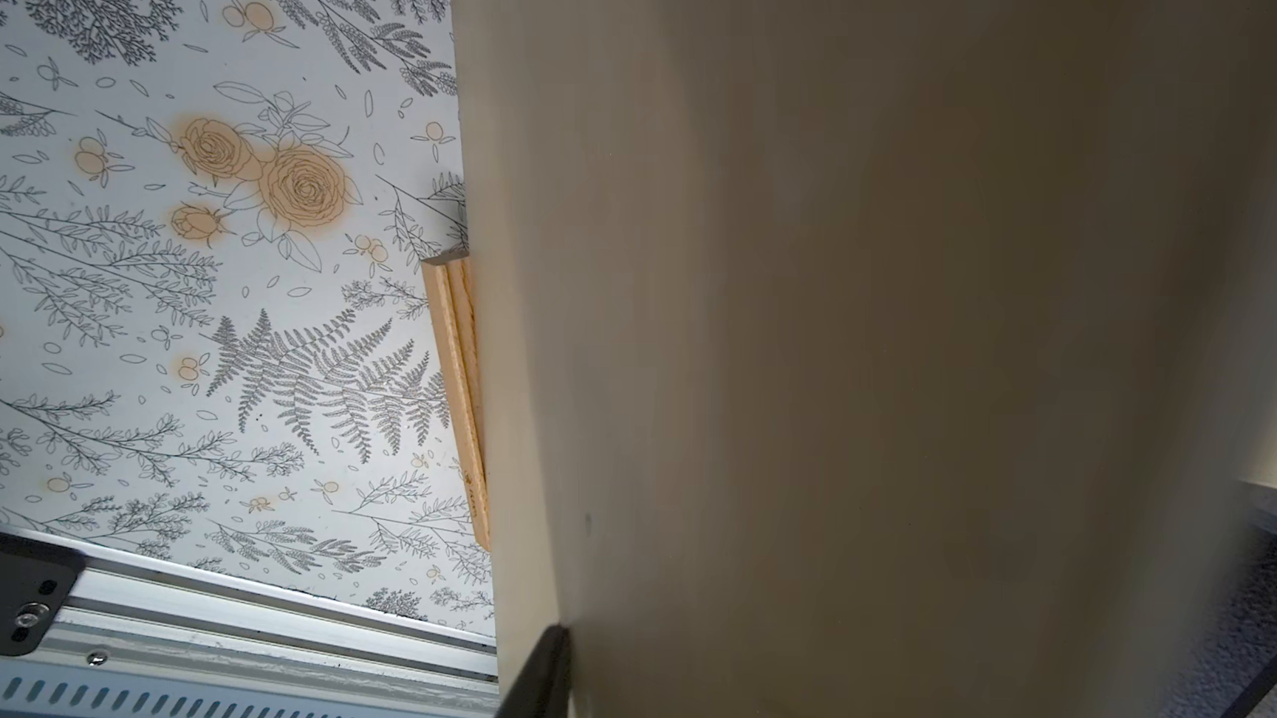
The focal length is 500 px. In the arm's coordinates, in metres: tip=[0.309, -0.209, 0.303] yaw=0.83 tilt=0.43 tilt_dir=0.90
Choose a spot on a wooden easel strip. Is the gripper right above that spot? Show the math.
Wooden easel strip: at (445, 270)
Going straight down, the gripper lands at: (472, 285)
Offset right in the image ≈ -0.013 m
Offset up in the image ≈ 0.010 m
Image right, in the arm's axes = (cos(yaw), sin(yaw)) = (cos(0.83), sin(0.83)) = (0.675, 0.738)
Image up, in the arm's axes = (-sin(yaw), cos(yaw)) = (-0.738, 0.675)
Move = offset right × image right + offset up × image up = -0.013 × (0.675, 0.738) + 0.010 × (-0.738, 0.675) = (-0.016, -0.003) m
Target = tip + move = (0.309, -0.209) + (-0.016, -0.003) = (0.293, -0.212) m
Length of the move = √((-0.016)² + (-0.003)²) = 0.016 m
Lined up (within 0.02 m)? 0.016 < 0.02, so yes
